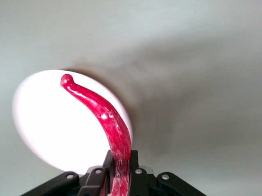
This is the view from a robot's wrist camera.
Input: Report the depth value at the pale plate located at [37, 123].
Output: That's 278 millimeters.
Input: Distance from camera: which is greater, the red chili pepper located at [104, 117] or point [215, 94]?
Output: Point [215, 94] lies farther out.
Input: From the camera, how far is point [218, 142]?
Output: Around 249 millimeters.
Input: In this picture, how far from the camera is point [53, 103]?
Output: That's 262 millimeters.
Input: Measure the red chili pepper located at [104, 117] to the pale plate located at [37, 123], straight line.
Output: About 210 millimeters.
